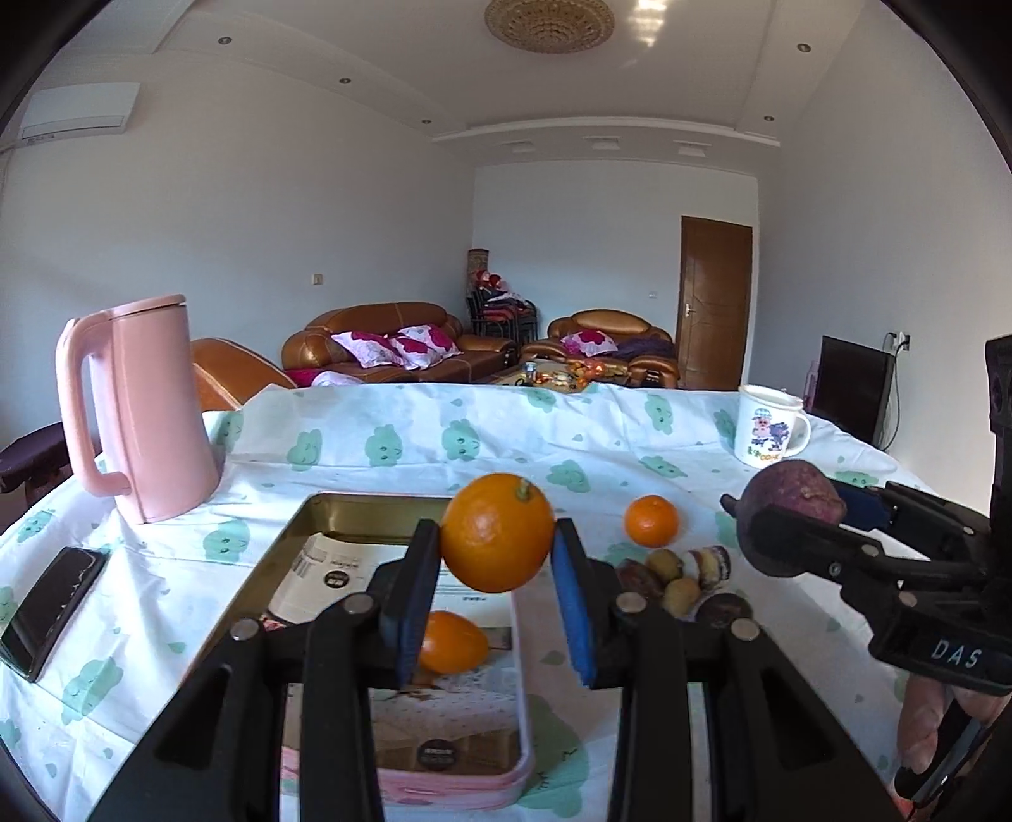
the printed white mug located at [771, 415] / the pink kettle located at [170, 458] distance - 27.2 inches
the large orange located at [497, 529]_width - 1.3 inches
the large orange located at [497, 529] depth - 4.1 inches
direct distance the large orange located at [497, 529]–the dark round fruit located at [796, 486] - 4.4 inches
